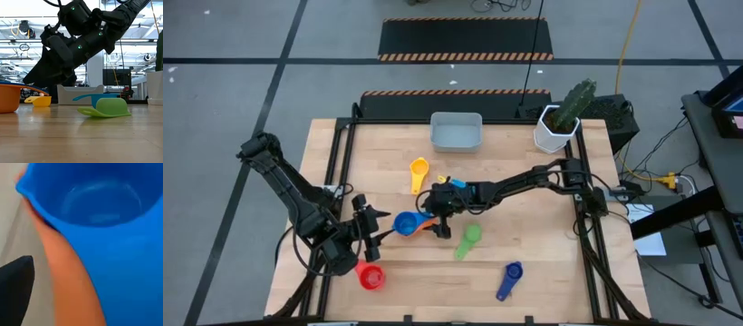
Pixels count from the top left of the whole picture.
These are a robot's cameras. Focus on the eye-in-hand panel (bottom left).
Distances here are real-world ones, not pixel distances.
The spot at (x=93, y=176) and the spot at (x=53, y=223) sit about 68 millimeters from each other.
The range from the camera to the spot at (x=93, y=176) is 174 millimeters.
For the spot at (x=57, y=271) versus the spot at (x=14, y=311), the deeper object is the spot at (x=57, y=271).
